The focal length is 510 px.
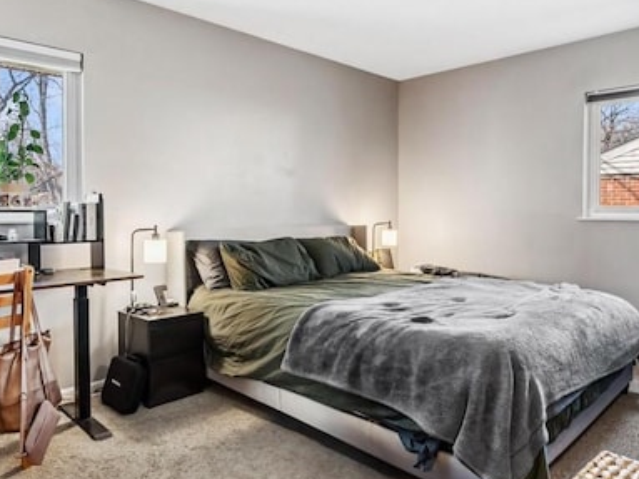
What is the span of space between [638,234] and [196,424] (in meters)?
3.60

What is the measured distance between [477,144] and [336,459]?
3557 mm

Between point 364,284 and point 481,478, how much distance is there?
1899 millimetres

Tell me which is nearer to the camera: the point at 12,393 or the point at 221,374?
the point at 12,393

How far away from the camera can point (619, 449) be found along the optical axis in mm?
2668

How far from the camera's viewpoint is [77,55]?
10.0ft

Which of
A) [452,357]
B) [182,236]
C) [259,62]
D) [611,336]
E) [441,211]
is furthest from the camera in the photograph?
[441,211]

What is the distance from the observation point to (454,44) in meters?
4.43

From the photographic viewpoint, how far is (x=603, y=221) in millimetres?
4358

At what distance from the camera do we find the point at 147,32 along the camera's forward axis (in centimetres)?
342

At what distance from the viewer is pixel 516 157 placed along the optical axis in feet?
15.8

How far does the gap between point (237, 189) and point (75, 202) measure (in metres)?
1.40

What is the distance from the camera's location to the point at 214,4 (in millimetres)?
3455

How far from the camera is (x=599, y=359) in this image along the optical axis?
8.71ft

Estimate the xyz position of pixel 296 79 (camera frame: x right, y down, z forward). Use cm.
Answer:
(-22, -145, 454)

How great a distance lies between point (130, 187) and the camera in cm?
337

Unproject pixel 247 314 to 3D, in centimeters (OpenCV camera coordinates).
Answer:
(-44, 45, 306)

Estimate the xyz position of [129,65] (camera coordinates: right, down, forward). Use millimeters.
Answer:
(-1303, -1185, 3336)

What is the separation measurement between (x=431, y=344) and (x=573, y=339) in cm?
77

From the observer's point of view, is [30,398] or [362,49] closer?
[30,398]

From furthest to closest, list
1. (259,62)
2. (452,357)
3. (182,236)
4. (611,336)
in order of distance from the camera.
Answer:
1. (259,62)
2. (182,236)
3. (611,336)
4. (452,357)

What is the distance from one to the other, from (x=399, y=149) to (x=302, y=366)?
142 inches

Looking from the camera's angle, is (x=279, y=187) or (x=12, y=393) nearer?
(x=12, y=393)
